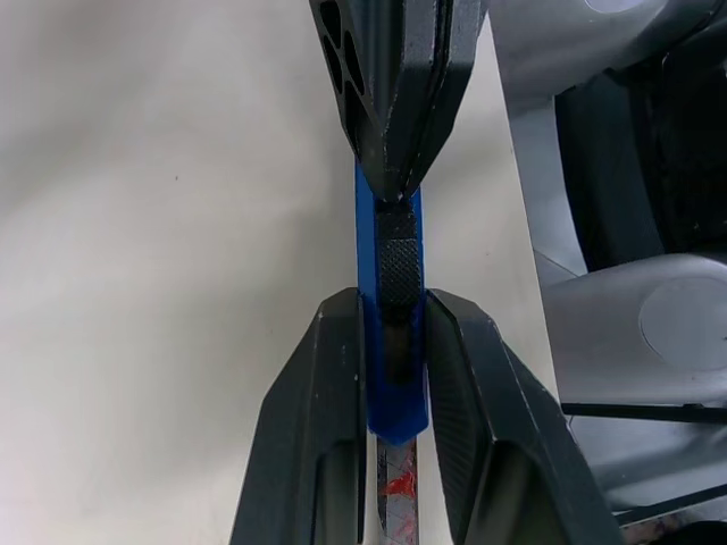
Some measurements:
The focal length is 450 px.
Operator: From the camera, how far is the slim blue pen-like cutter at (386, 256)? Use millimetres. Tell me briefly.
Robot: I'd estimate 95 millimeters.
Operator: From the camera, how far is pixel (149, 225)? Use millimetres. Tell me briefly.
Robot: I'd estimate 110 millimeters.
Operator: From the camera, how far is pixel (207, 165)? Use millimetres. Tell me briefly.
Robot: I'd estimate 113 millimeters.
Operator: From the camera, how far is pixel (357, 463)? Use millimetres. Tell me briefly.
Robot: I'd estimate 62 millimeters.
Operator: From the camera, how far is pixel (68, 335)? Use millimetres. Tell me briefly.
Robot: I'd estimate 104 millimeters.
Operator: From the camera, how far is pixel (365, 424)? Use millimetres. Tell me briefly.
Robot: I'd estimate 62 millimeters.
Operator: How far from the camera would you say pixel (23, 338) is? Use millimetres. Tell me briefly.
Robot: 102 millimeters, roughly.
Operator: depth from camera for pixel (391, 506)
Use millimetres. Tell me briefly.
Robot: The camera is 95 millimeters from pixel (391, 506).
